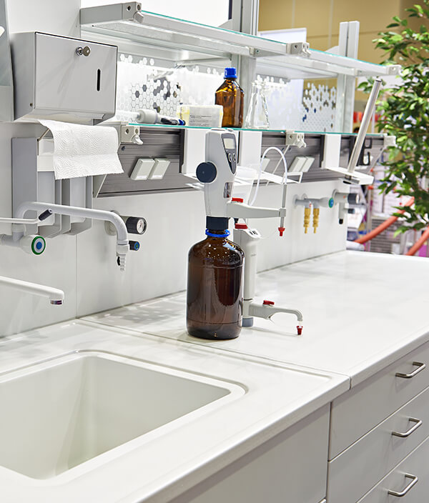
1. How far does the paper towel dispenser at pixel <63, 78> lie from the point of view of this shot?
approximately 234.6cm
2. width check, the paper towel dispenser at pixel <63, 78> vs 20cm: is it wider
yep
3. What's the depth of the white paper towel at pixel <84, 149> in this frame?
approximately 241.0cm
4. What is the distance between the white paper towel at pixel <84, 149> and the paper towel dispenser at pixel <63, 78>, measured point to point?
approximately 17.6cm
